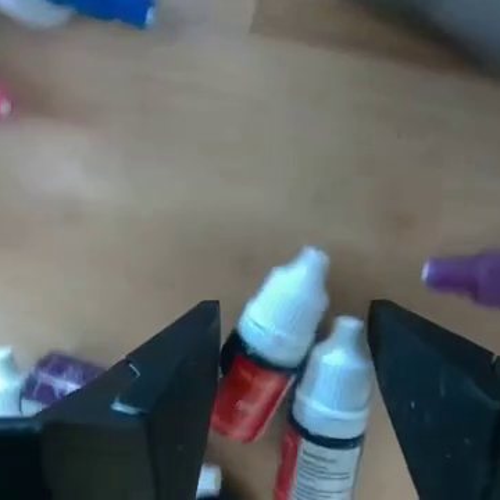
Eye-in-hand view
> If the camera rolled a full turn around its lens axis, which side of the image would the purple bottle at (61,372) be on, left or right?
left
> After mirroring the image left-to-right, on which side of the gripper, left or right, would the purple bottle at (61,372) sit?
right
